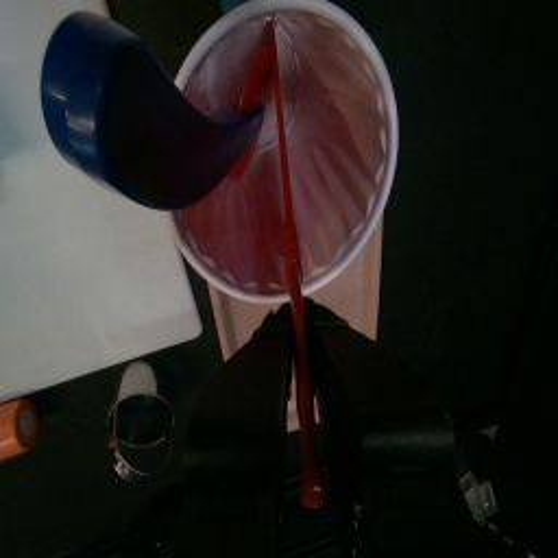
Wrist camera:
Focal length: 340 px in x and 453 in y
Tell me if the blue knife at (123, 120) is farther away than the red cup at (328, 134). nope
how much further back is the spot at (461, 432) compared to the spot at (452, 264) 14.6 centimetres
What depth would a depth sensor at the camera report for the spot at (158, 428)? 31.3 centimetres
What's the depth to the spot at (53, 463)? 35.8 centimetres
Going by depth from the camera, is the spot at (42, 423) the nearer one relative to the spot at (81, 118)? nope
What's the depth of the spot at (275, 371) in this frame? 9.1 centimetres
I'd like to know the distance between the red cup at (328, 134) and the blue knife at (123, 120). 13.0 centimetres
